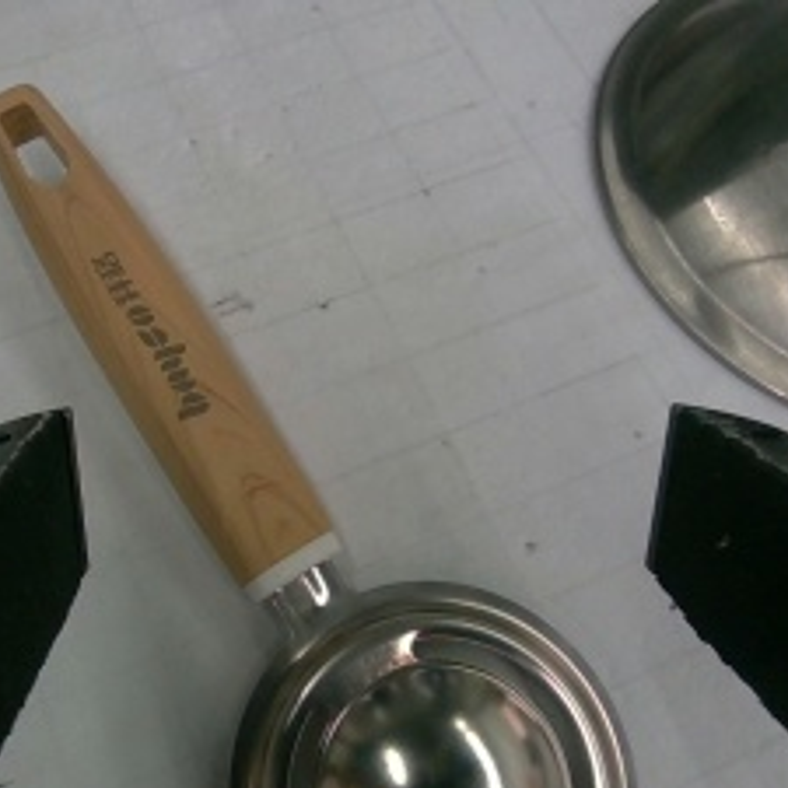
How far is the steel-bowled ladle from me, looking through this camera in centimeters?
about 13.6 cm
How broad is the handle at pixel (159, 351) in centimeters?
about 2.1 cm
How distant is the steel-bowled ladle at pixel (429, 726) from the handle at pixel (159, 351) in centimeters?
about 8.5 cm
